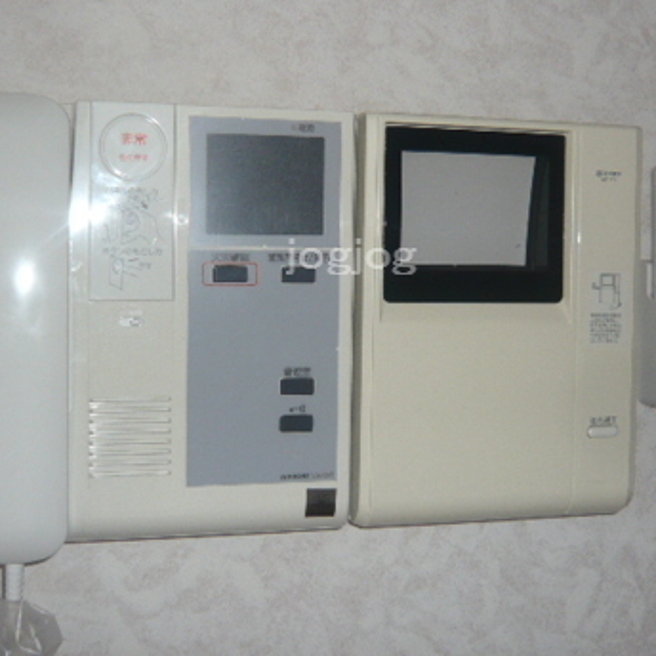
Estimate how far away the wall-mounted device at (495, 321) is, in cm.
54.5
